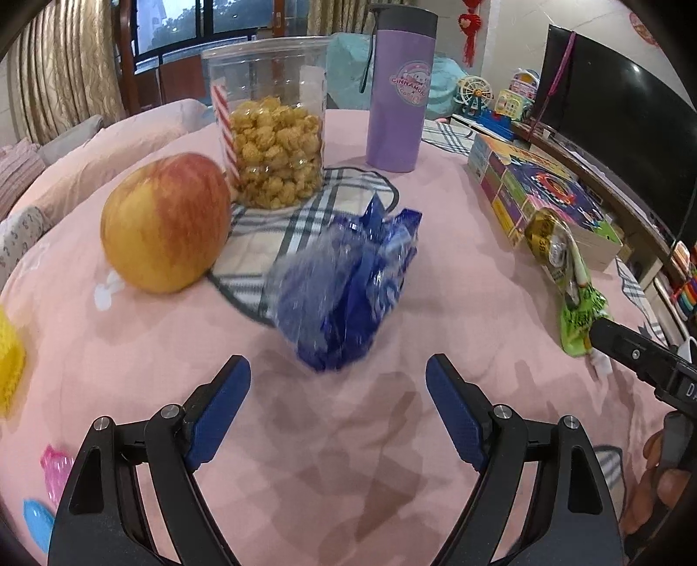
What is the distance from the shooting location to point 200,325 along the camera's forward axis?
0.14 metres

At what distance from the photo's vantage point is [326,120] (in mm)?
395

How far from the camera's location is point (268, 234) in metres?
0.19

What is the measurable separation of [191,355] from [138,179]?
0.10 metres

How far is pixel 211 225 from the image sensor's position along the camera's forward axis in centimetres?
13.7

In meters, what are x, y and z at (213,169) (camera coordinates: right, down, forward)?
(-0.070, -0.068, 0.133)

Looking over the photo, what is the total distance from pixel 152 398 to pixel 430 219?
24.1 cm

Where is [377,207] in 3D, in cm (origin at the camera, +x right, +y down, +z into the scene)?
(2.2, -4.1, 13.4)

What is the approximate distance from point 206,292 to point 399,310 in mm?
118

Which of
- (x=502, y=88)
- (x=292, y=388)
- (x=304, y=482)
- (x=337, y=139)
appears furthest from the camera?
(x=502, y=88)

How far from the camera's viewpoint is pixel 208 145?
1.043ft

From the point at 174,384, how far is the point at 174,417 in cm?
6.3

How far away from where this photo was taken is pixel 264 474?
0.09 m

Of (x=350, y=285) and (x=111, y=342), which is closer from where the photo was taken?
(x=350, y=285)

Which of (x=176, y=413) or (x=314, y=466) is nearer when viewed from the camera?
(x=176, y=413)

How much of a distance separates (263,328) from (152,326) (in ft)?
0.24

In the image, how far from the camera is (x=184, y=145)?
32.3 cm

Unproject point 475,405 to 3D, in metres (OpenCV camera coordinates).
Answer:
(0.046, 0.038, 0.073)

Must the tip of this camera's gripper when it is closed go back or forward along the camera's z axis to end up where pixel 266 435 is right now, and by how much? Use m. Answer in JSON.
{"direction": "back", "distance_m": 0.024}

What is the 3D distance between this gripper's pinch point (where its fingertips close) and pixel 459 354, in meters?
0.07

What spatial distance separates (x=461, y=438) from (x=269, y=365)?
95mm

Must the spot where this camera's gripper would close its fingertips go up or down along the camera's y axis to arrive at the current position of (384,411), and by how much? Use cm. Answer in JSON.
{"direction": "down", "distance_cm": 2.4}

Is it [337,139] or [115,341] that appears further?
[337,139]

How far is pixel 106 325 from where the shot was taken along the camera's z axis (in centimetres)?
13.1

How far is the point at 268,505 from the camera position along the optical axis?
0.279ft

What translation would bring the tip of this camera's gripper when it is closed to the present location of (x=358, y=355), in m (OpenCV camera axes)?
(0.010, -0.004, -0.014)

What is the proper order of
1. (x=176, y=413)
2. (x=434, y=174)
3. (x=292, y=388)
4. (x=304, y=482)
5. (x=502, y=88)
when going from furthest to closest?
(x=502, y=88)
(x=434, y=174)
(x=292, y=388)
(x=304, y=482)
(x=176, y=413)
